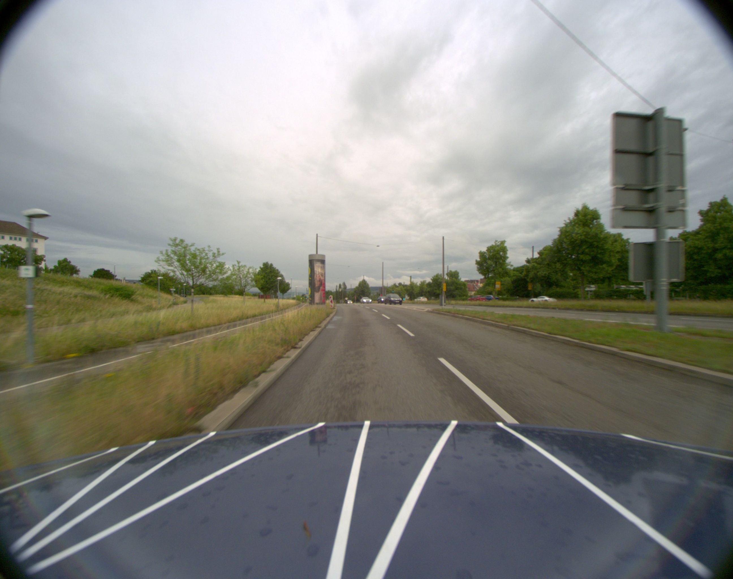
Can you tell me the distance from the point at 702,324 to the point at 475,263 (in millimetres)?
24155

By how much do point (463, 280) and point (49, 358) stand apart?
7734cm

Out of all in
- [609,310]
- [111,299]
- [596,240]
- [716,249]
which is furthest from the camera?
[716,249]

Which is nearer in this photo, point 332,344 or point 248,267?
point 332,344

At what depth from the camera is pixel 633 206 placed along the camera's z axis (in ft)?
20.9

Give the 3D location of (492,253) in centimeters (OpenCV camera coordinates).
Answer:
(1649, -510, 3405)

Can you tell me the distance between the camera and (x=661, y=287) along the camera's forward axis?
6.23m

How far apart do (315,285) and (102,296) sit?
24112 mm

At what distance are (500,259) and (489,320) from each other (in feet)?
85.4

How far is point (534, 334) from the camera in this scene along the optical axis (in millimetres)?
8077

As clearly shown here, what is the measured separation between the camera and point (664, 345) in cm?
556

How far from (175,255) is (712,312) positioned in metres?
34.0

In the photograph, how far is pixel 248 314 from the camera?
2073 centimetres

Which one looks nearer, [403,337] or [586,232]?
[403,337]

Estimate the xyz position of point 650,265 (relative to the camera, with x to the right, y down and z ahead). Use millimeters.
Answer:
(7067, -673, 6431)

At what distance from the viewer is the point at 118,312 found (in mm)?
21523

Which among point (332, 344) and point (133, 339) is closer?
point (332, 344)

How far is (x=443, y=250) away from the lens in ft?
150

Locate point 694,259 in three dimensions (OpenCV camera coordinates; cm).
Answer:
(4099, -408, 3227)

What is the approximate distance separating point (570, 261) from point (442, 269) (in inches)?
838

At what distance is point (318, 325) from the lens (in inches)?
421

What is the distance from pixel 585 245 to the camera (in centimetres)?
2323

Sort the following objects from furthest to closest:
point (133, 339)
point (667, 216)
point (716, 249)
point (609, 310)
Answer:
1. point (716, 249)
2. point (609, 310)
3. point (133, 339)
4. point (667, 216)
